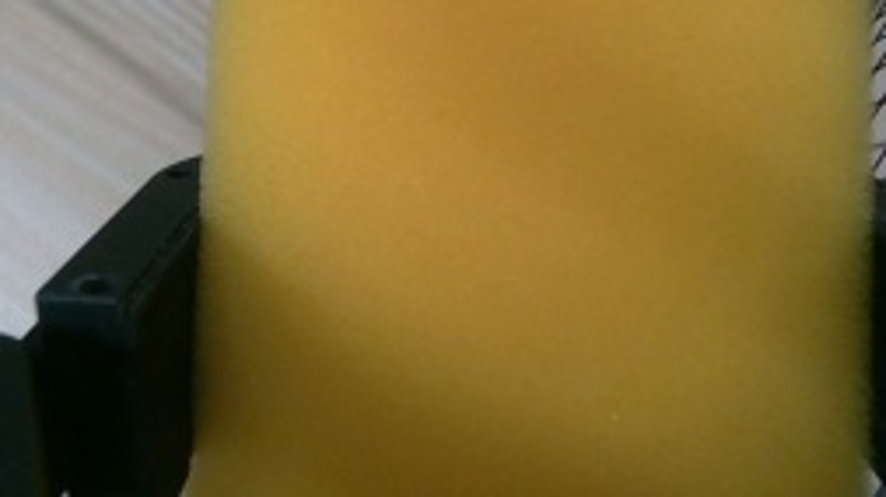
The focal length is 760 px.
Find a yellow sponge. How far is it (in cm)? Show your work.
Location: (541, 176)
Edge pixels: (205, 165), (867, 173)
Span in the image = √((867 - 205)² + (173 - 165)²) = 662 px
Physical span ≈ 6.6 cm
Depth = focal length × physical span / span in the image = 760 × 6.6 / 662 = 7.6 cm
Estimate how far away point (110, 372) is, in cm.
6.5
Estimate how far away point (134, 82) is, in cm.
22.2
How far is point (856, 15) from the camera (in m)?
0.075
